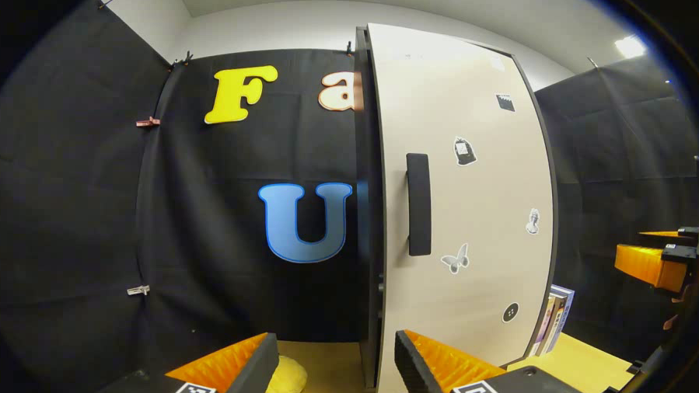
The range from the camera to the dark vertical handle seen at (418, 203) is 30.1 centimetres.
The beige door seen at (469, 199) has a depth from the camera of 32.4 centimetres.
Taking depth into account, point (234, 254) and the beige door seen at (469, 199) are 74.9 centimetres apart.
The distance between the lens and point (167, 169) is 76.7 centimetres.
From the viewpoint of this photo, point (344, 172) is 86.1 centimetres away.
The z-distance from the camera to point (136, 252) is 64.2 centimetres.
